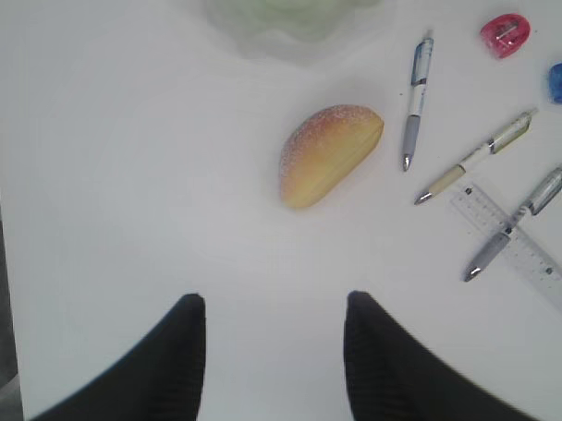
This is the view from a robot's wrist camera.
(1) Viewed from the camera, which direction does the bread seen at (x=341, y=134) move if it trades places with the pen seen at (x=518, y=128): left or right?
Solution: Right
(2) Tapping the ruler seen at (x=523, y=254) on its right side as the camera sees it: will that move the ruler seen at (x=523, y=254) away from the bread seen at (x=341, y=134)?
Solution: No
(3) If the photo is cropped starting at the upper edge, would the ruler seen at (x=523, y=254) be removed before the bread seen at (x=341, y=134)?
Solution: No
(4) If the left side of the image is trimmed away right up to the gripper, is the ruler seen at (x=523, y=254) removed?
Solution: No
